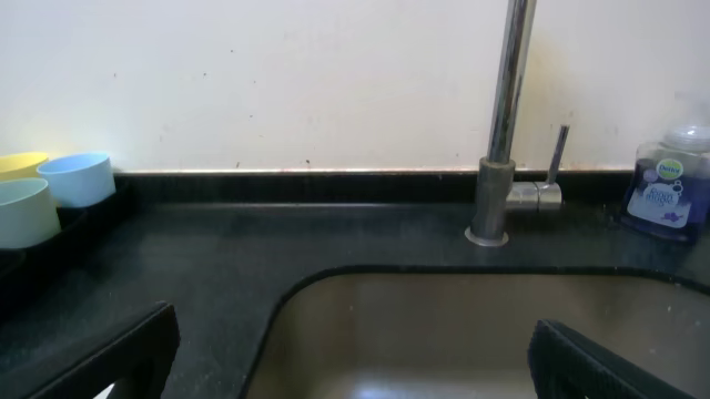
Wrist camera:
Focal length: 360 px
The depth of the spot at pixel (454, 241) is 42.5 cm.
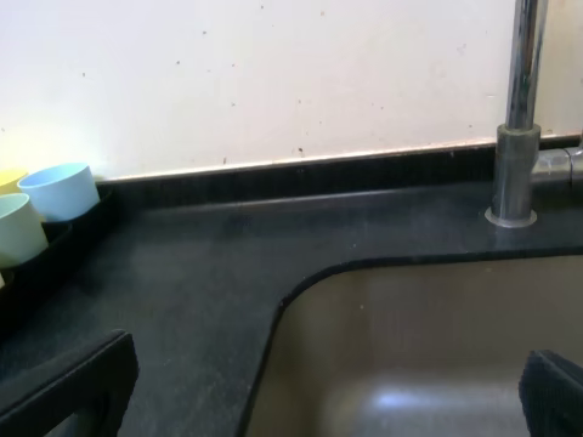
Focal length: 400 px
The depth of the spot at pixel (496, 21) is 41.5 cm.
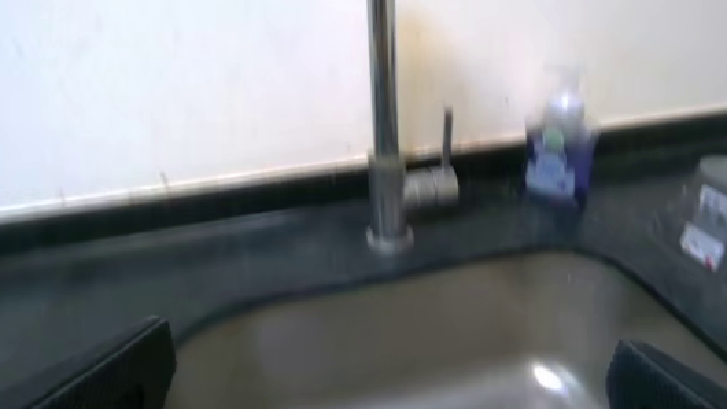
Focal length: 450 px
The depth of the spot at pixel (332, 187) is 54.9 cm.
